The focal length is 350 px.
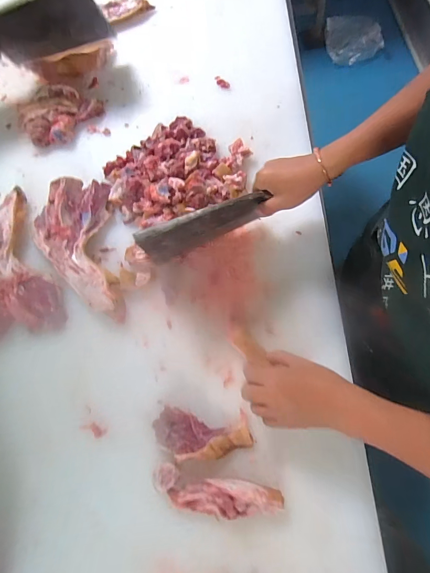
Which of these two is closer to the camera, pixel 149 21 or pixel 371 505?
pixel 371 505

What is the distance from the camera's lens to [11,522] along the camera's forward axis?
586mm

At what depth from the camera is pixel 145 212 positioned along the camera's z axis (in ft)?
2.053

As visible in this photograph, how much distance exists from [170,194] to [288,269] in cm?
24.7

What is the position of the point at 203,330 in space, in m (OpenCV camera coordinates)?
(-0.014, 0.065, 0.602)

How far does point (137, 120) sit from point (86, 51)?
0.652 feet

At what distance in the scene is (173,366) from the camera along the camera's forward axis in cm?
59.3

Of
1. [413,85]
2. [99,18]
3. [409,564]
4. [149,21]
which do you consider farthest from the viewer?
[409,564]

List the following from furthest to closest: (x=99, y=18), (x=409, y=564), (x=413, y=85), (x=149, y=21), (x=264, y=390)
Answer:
(x=409, y=564)
(x=149, y=21)
(x=99, y=18)
(x=264, y=390)
(x=413, y=85)

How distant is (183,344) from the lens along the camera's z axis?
1.970 feet

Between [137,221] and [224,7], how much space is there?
0.543 metres

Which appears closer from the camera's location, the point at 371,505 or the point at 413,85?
the point at 413,85

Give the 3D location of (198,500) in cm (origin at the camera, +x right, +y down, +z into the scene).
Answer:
(-1.6, 28.3, 53.4)

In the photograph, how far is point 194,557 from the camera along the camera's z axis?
542 mm

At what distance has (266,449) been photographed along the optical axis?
553 millimetres

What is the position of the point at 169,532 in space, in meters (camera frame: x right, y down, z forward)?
(-0.056, 0.331, 0.556)

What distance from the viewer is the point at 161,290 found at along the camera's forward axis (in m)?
0.609

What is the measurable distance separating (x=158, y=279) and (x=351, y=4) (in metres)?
1.823

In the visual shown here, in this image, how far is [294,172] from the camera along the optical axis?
19.49 inches

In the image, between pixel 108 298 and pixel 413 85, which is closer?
pixel 413 85

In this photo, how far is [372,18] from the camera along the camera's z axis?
1428 mm

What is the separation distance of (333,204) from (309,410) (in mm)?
292

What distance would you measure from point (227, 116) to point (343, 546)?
73.7cm
